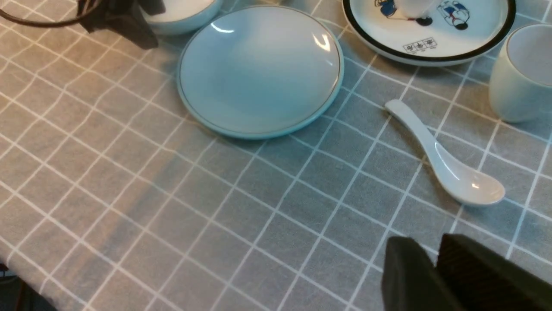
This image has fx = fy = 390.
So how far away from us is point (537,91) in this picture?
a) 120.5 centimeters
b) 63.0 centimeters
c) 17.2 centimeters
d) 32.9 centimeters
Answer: d) 32.9 centimeters
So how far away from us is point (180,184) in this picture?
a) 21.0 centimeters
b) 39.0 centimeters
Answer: b) 39.0 centimeters
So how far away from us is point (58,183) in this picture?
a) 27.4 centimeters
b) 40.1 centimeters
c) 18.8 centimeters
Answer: b) 40.1 centimeters
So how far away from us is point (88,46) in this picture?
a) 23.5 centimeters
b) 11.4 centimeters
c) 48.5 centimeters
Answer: c) 48.5 centimeters
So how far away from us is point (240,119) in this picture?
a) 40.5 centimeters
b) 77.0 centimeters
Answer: a) 40.5 centimeters
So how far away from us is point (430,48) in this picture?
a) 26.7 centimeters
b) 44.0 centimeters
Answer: b) 44.0 centimeters
